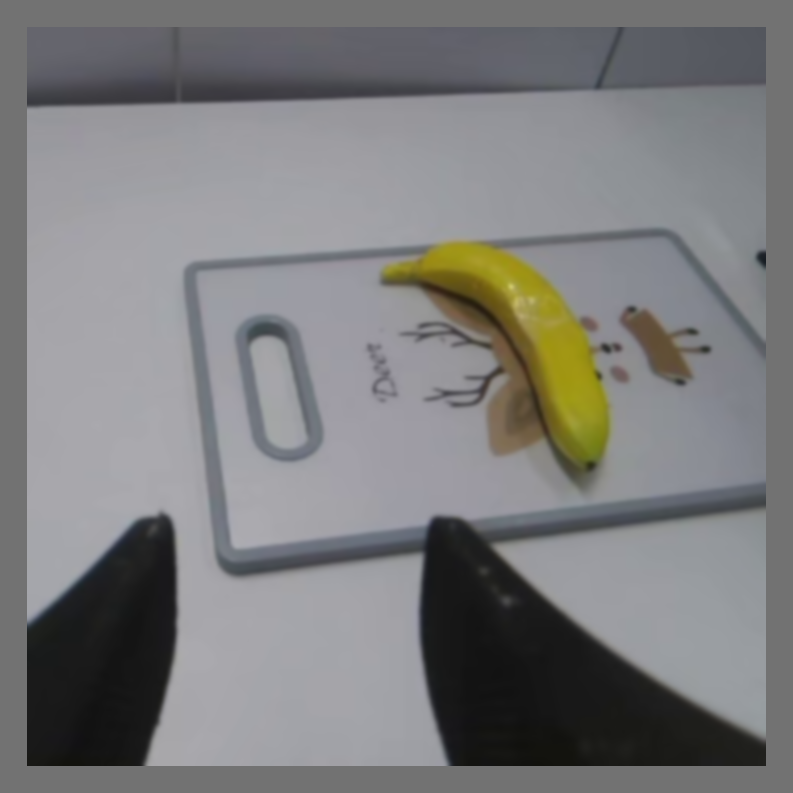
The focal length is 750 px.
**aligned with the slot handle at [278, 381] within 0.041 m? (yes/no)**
No.

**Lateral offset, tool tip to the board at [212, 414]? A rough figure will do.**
Left: 0.04 m.

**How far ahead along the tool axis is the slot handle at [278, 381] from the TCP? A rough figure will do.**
0.32 m.

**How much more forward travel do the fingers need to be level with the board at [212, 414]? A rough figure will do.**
0.29 m.

